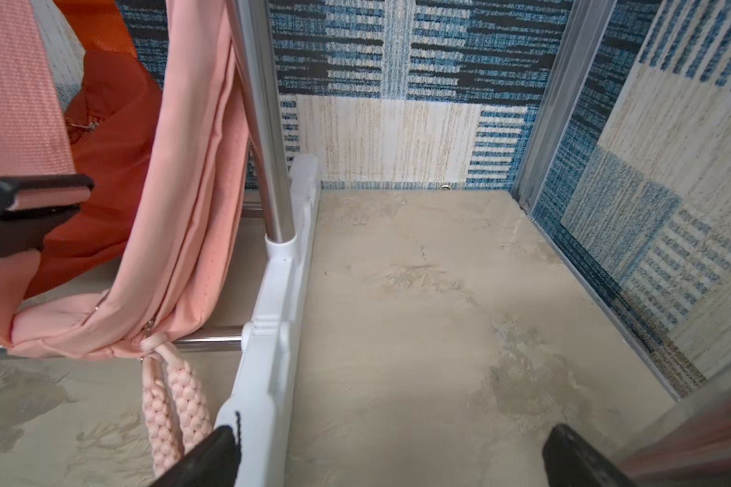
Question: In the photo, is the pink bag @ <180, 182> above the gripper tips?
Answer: yes

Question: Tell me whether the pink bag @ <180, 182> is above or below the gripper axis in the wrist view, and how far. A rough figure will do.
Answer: up by 48 millimetres

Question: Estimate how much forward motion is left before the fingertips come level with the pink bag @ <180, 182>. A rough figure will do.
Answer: 113 millimetres

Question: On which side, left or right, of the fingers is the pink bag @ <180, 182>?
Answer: left

